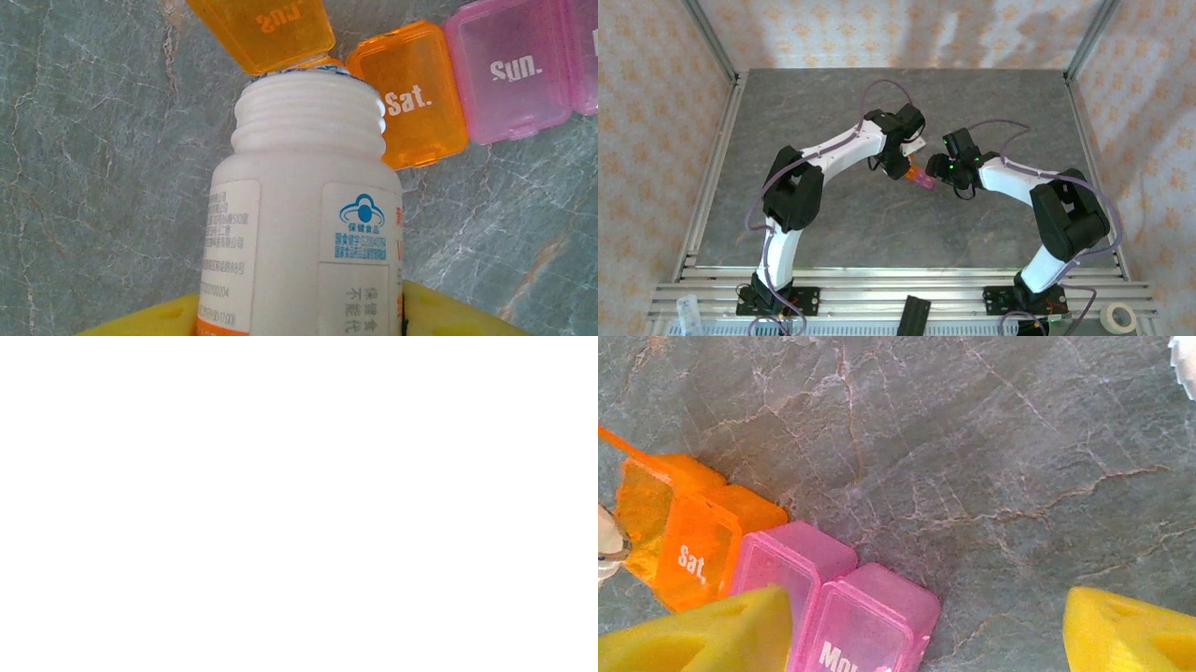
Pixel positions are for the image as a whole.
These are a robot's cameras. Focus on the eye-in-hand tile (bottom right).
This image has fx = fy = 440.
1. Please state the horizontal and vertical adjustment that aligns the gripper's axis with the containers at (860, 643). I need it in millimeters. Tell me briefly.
Needs 17 mm left and 22 mm down to point at the containers at (860, 643).
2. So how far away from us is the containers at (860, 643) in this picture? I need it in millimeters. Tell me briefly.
Looks like 111 mm.
